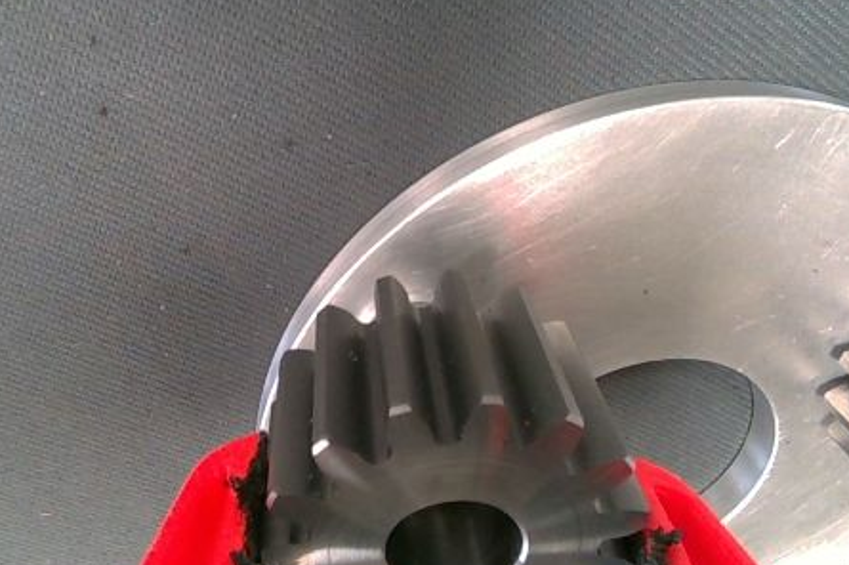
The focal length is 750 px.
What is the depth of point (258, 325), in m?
0.116
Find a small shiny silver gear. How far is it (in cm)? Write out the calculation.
Pixel: (451, 489)
Opposite edges: (269, 473), (632, 473)
Size in the image = 632 − 269 = 363 px
True size ≈ 3.6 cm
Depth = focal length × true size ÷ size in the image = 750 × 3.6 ÷ 363 = 7.4 cm
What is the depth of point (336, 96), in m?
0.099
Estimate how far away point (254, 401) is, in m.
0.124
